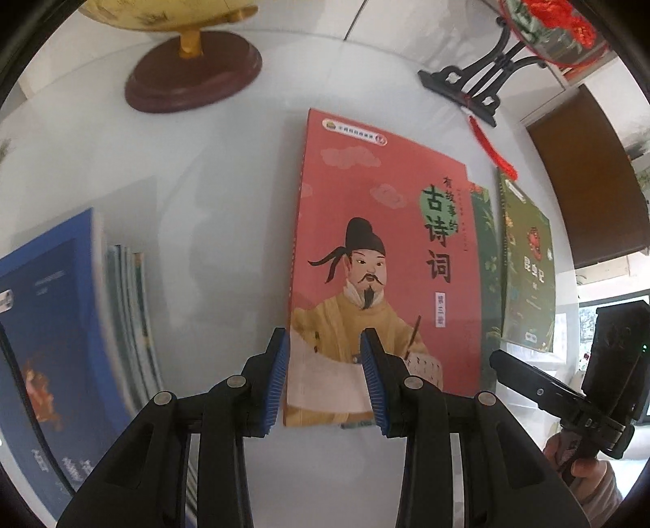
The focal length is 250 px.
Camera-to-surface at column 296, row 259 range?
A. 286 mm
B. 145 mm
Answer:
B
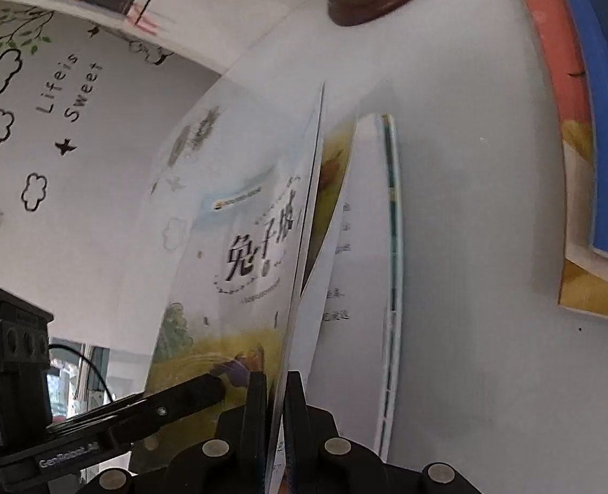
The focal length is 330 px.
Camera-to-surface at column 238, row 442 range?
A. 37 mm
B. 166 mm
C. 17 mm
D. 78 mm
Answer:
D
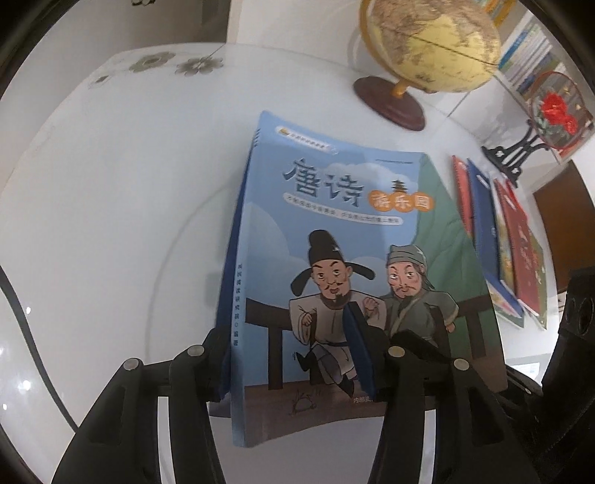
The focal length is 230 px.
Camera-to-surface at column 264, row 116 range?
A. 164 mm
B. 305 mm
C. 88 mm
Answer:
A
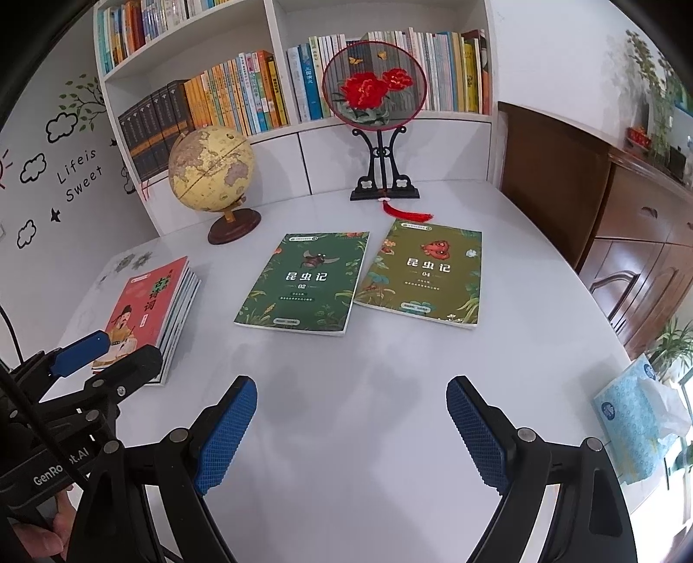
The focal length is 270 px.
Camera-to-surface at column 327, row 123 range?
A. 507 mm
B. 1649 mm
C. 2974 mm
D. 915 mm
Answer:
A
